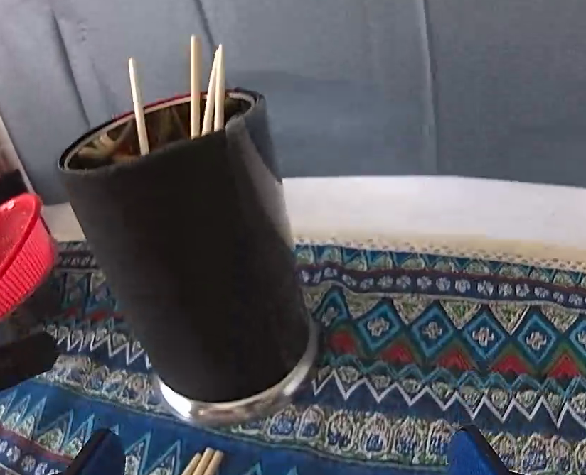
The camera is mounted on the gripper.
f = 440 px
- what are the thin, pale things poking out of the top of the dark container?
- they look like thin wooden sticks.
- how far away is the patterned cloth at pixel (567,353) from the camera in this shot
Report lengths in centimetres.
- 23.4 centimetres
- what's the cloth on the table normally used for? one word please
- covering
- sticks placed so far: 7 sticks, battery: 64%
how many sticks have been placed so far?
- 7 sticks so far
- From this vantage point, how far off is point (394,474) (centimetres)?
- 19.5 centimetres
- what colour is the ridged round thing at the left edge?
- it's red.
